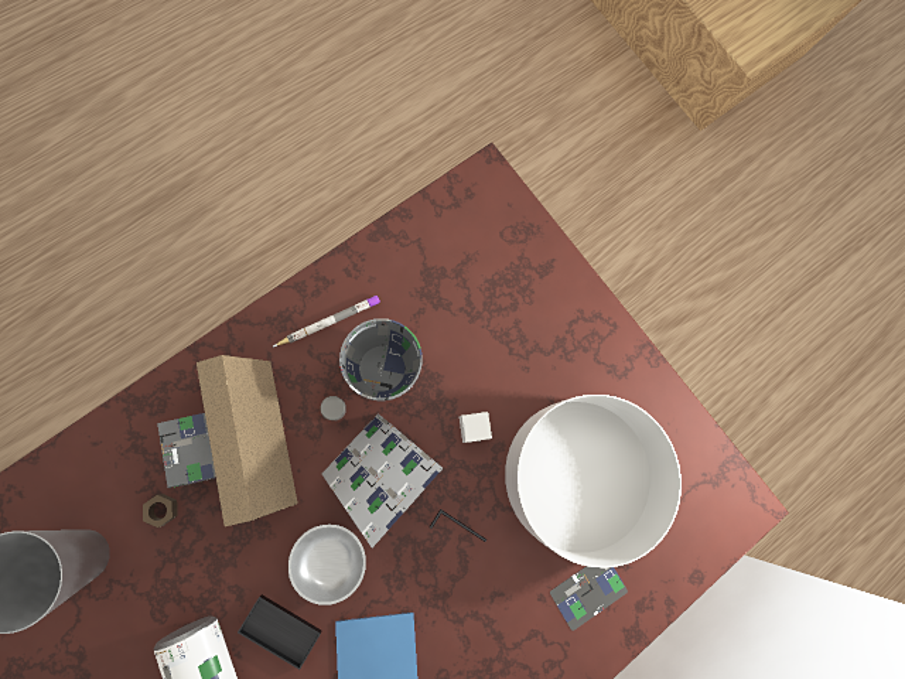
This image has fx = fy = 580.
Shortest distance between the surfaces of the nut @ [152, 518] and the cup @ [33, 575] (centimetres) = 4.8 centimeters
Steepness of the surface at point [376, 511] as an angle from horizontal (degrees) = 60 degrees
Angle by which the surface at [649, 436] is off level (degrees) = 89 degrees
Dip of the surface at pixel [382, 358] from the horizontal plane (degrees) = 0 degrees
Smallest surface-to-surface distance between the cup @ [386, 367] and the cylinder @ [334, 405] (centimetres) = 2.5 centimeters
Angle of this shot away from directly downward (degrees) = 12 degrees
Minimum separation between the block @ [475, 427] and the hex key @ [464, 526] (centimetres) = 8.5 centimeters
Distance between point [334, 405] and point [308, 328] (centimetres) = 10.4 centimeters
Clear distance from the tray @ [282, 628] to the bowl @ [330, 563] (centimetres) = 2.9 centimeters
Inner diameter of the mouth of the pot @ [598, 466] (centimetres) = 19.1 centimeters
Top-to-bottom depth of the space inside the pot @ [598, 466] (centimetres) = 7.8 centimeters
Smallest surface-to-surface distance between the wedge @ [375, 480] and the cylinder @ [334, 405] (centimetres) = 2.9 centimeters
